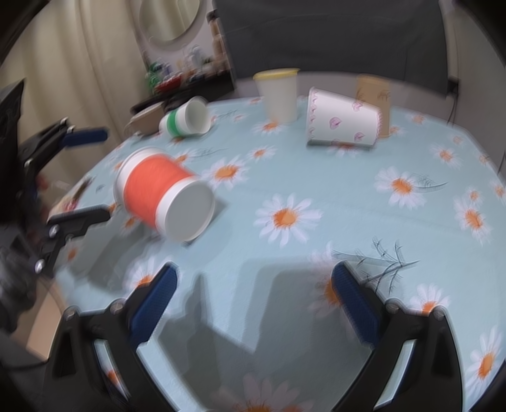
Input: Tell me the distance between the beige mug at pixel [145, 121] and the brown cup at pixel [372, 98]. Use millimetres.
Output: 494
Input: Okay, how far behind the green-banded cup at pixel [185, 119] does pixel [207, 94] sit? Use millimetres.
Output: 525
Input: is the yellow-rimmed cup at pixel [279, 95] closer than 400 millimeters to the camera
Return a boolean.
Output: True
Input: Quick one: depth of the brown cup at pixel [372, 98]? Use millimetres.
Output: 193
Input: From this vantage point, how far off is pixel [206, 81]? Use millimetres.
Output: 791
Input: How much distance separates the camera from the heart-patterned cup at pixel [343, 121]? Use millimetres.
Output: 187
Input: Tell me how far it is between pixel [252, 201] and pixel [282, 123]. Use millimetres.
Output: 186
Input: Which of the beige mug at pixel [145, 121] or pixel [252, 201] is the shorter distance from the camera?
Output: pixel [252, 201]
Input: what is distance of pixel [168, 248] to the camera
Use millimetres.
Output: 164
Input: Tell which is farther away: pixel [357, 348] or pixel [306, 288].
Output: pixel [306, 288]
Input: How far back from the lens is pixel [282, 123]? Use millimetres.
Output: 300
